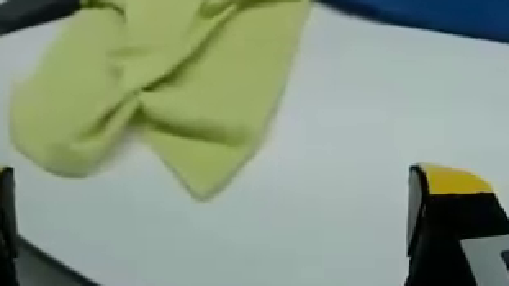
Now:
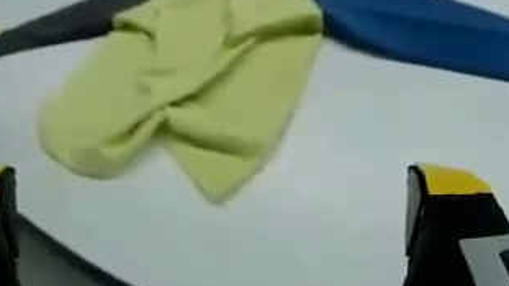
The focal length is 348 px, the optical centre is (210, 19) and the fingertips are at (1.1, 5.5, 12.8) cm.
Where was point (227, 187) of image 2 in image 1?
[213, 179]
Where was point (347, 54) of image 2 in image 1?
[338, 19]
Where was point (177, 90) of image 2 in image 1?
[151, 72]
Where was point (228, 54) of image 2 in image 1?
[205, 26]
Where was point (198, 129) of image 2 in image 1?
[177, 116]
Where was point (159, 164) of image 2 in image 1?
[137, 157]
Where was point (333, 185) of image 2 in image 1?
[330, 171]
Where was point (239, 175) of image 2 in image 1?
[226, 165]
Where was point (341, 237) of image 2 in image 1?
[341, 230]
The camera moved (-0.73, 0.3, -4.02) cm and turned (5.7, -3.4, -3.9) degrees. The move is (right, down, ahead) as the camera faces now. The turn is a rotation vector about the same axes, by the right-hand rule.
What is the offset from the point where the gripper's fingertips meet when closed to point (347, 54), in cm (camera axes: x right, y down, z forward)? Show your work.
Match in image 1: (338, 19)
Lens distortion: too large to triangulate
Depth by eye ≈ 34.9 cm
Right of the camera ≈ 14.7 cm
Down from the camera ≈ 3.8 cm
From the fingertips = (right, down, depth) − fingertips = (14.7, 3.8, 34.9) − (1.1, 5.5, 12.8) = (13.6, -1.7, 22.1) cm
Would closing now pinch that exact spot? no
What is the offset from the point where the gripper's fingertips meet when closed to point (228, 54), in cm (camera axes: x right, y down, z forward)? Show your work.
Match in image 1: (205, 26)
Lens distortion: small
Without the rotation = (205, 26) rotated by (-5.7, 3.4, 3.9) degrees = (224, 61)
Disparity in y = 61 − 54 = 7 px, too small to triangulate
Depth by eye ≈ 38.3 cm
Right of the camera = (x − centre x) × depth ÷ focal length = (228 − 210) × 38.3 ÷ 348 = 2.0 cm
Down from the camera = (y − centre y) × depth ÷ focal length = (54 − 19) × 38.3 ÷ 348 = 3.9 cm
From the fingertips = (right, down, depth) − fingertips = (2.0, 3.9, 38.3) − (1.1, 5.5, 12.8) = (0.9, -1.6, 25.5) cm
Would closing now pinch that exact spot? no
